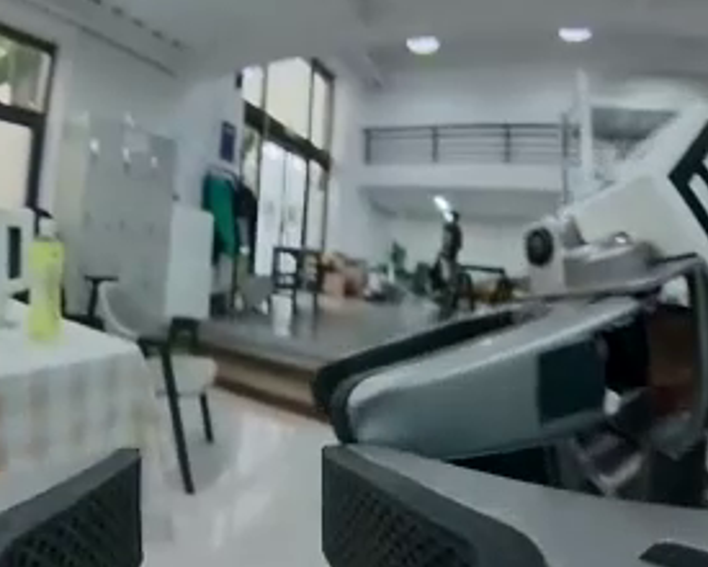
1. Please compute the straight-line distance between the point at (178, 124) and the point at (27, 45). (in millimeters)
1632 millimeters or so.
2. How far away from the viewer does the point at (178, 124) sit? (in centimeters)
It's about 341.4 centimeters away.
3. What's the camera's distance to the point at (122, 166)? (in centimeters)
Somewhere near 237.8 centimeters.
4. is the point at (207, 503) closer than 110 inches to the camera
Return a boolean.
true
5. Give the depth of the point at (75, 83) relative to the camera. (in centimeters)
I'd estimate 228.3 centimeters.
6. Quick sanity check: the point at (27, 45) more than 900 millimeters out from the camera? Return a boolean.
true
